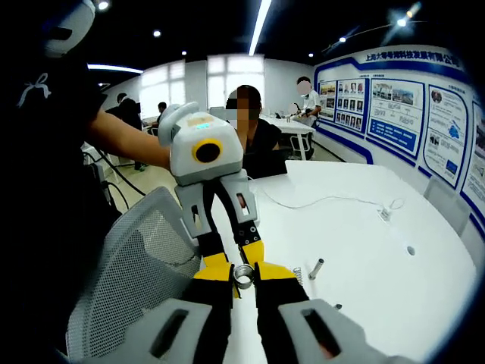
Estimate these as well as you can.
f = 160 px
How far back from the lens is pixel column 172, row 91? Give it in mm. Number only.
3719

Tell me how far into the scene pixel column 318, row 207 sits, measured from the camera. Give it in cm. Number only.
47.1

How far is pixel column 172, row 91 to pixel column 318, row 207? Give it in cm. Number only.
494.1

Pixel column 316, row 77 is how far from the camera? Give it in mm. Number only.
3475

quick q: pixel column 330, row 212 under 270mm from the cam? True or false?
False

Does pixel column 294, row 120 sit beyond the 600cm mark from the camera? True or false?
False

